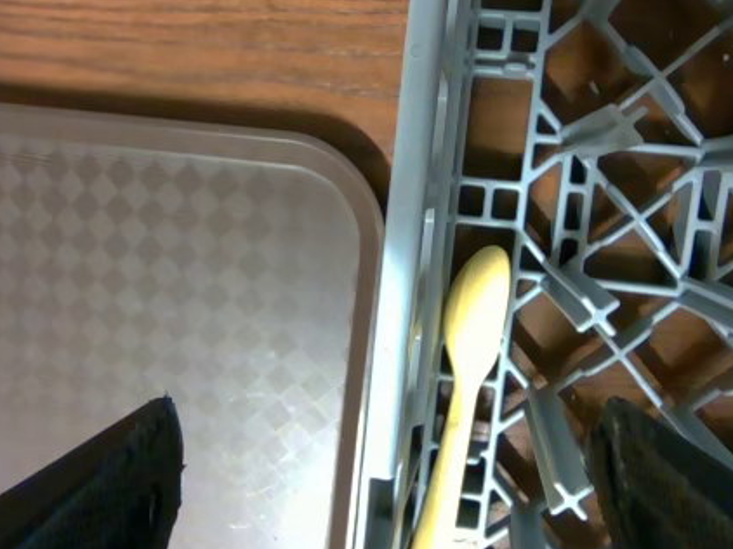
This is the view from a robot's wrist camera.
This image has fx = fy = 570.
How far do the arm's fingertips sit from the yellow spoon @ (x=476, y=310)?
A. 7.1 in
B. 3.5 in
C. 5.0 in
C
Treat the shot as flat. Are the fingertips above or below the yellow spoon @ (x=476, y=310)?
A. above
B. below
B
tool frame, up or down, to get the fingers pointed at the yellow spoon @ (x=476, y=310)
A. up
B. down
B
